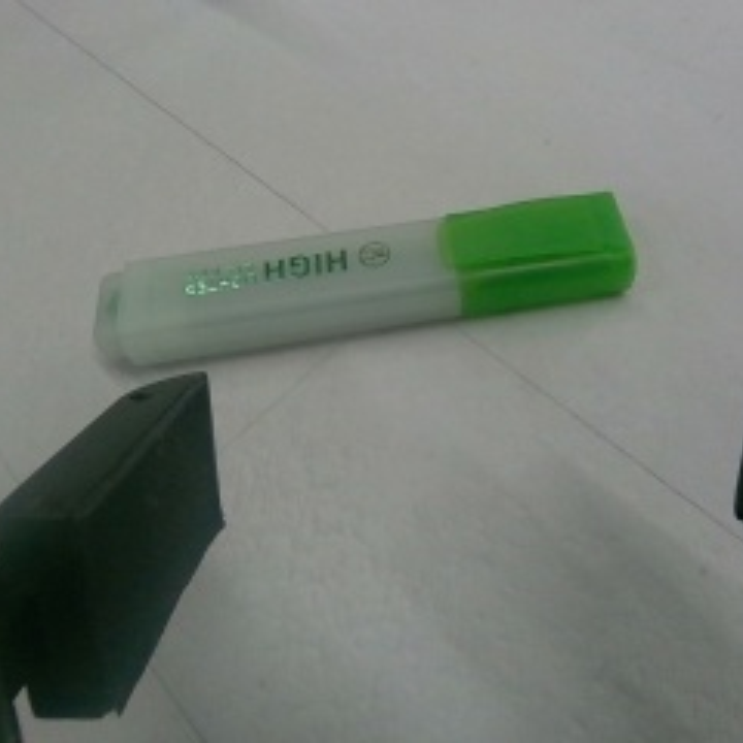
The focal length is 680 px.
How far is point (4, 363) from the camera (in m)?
0.162
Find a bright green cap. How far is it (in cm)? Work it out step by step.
Pixel: (540, 255)
Endpoints: (453, 266), (630, 238)
Apparent span = sqrt((630 - 453)^2 + (266 - 238)^2) = 179 px
Physical span: about 4.0 cm
Distance = focal length * physical span / apparent span = 680 * 4.0 / 179 = 15.2 cm
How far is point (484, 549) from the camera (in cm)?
13.1
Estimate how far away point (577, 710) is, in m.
0.116
